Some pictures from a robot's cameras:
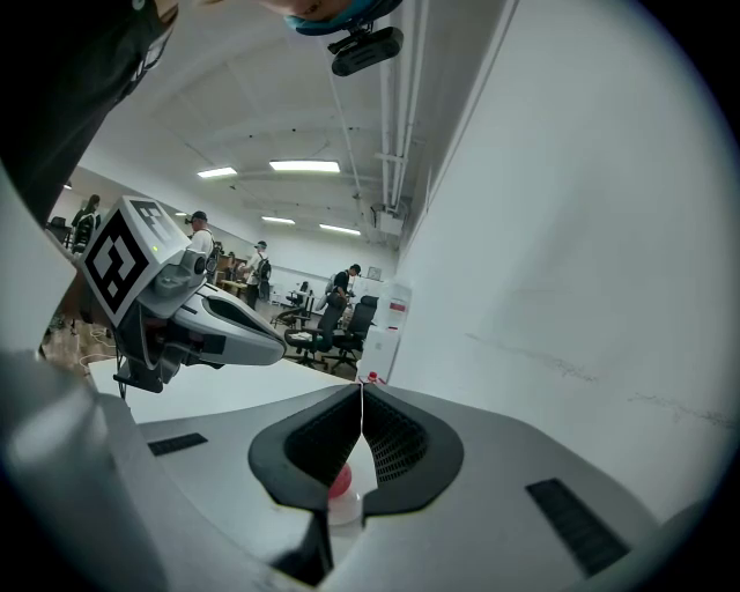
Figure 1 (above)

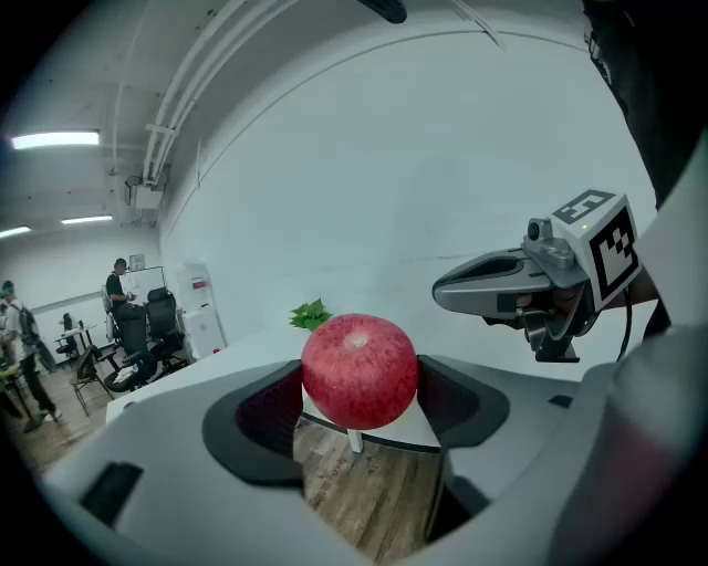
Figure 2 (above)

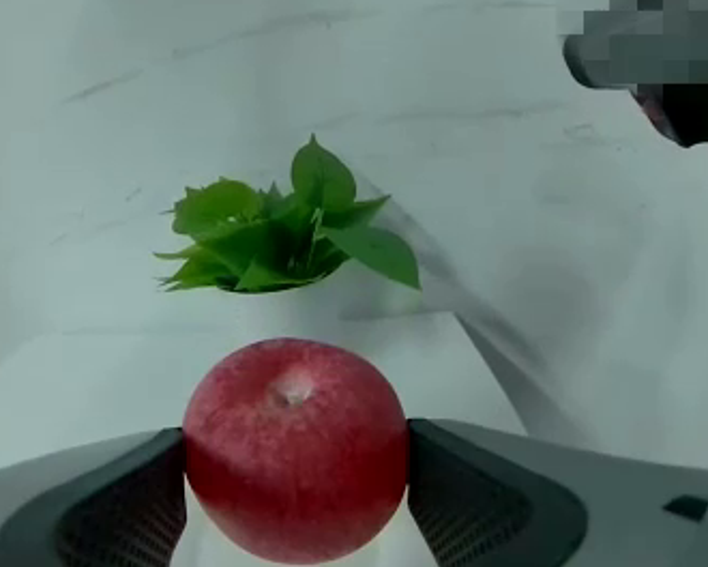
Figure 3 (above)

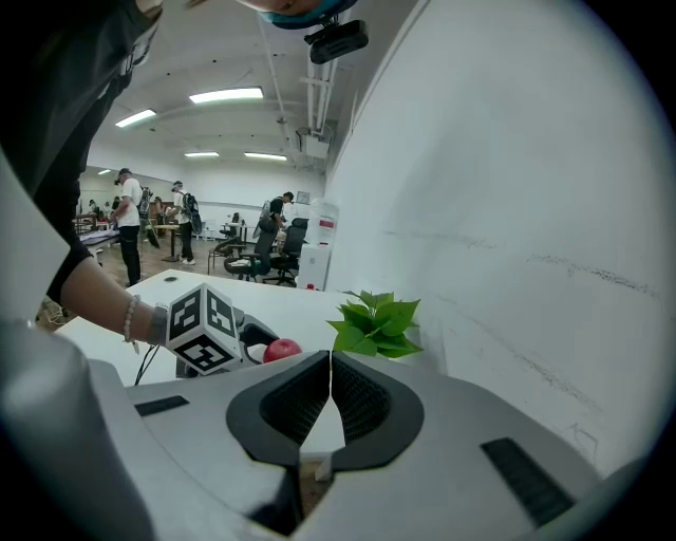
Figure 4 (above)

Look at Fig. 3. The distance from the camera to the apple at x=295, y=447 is 7 cm.
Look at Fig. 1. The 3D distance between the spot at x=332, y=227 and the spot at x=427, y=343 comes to 476 cm.
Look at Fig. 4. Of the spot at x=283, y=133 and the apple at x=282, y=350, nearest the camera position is the apple at x=282, y=350.
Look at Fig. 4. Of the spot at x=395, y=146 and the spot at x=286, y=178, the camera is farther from the spot at x=286, y=178.
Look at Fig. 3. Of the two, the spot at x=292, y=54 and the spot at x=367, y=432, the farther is the spot at x=292, y=54.
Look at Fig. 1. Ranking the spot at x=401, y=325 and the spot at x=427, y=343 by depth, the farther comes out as the spot at x=401, y=325.
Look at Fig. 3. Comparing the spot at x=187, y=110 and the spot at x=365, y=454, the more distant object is the spot at x=187, y=110.
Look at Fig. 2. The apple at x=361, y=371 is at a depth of 9 cm.
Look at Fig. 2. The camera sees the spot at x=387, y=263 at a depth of 58 cm.
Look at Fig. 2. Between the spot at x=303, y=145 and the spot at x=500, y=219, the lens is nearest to the spot at x=500, y=219.
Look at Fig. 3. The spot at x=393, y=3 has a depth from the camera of 26 cm.
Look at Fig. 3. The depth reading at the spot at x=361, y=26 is 26 cm.
